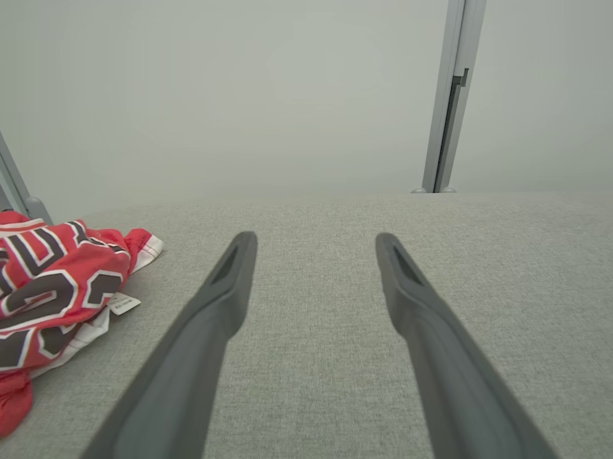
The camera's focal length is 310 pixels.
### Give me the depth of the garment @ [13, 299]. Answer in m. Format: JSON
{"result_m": 0.190}

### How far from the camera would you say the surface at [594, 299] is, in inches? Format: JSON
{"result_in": 9.0}

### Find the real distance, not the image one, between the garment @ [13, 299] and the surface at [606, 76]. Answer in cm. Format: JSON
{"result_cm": 93.5}

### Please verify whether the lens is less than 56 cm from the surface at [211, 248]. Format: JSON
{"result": true}

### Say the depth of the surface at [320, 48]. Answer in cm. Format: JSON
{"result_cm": 58.4}

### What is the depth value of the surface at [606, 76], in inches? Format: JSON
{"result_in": 22.1}

